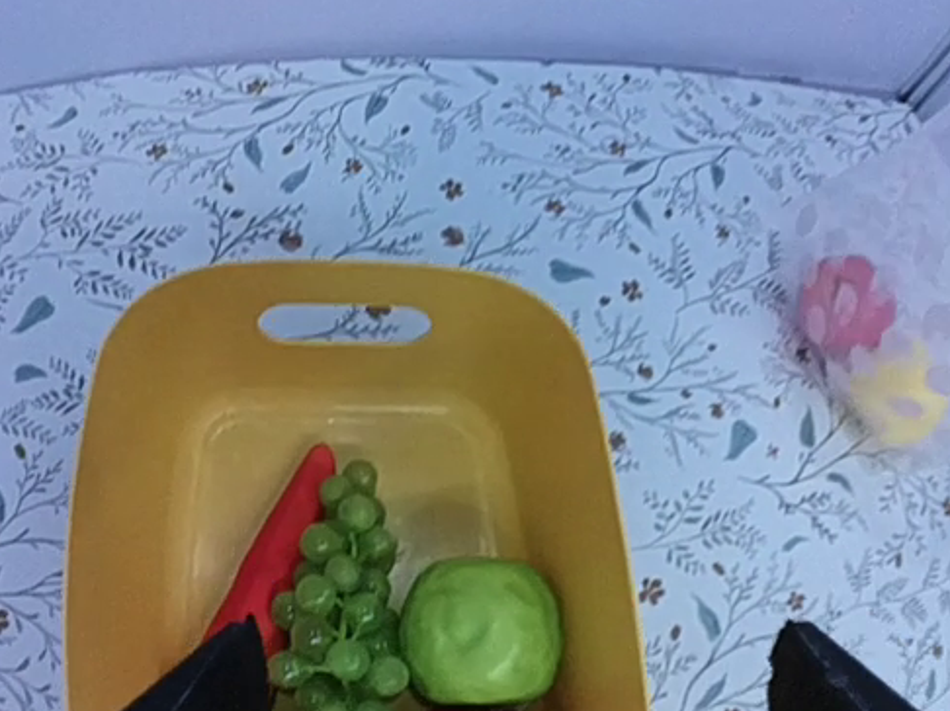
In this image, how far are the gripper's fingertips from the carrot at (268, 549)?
234mm
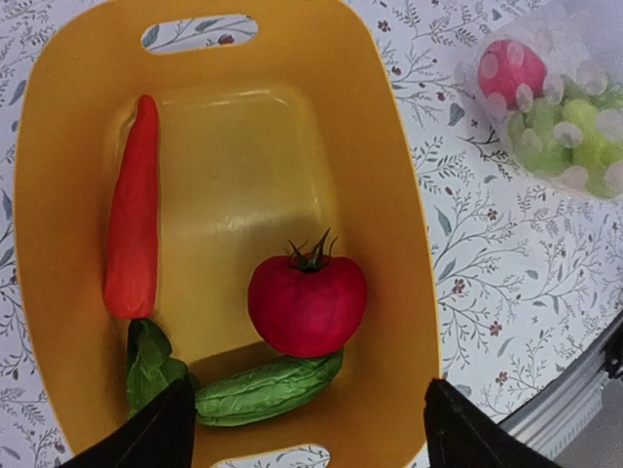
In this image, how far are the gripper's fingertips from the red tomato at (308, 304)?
99mm
